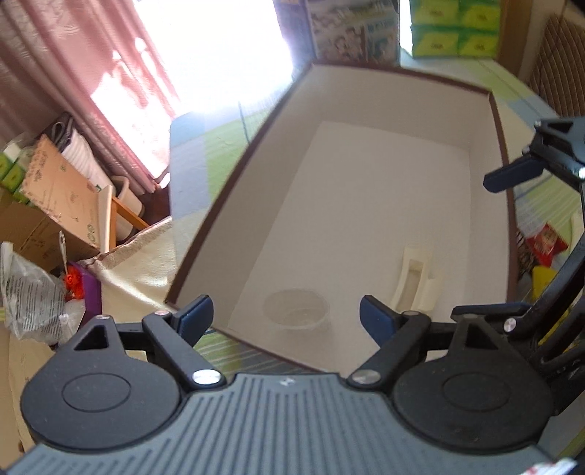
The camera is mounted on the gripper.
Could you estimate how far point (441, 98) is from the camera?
28.0cm.
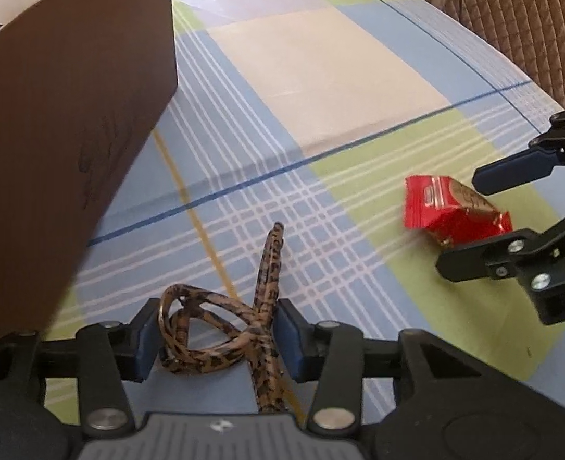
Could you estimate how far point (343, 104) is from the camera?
26.3cm.
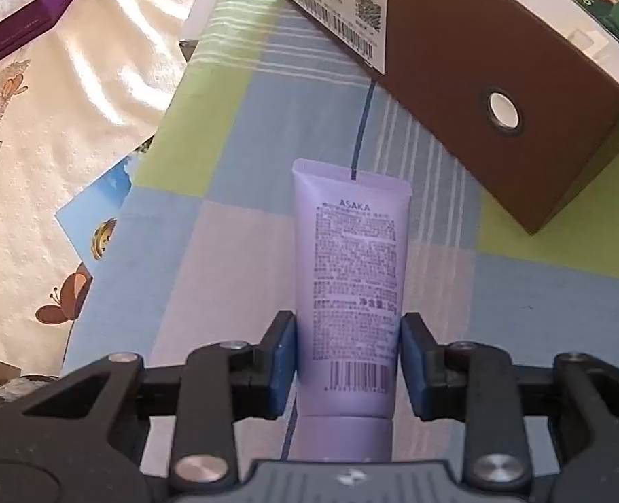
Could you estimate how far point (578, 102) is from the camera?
17.0cm.
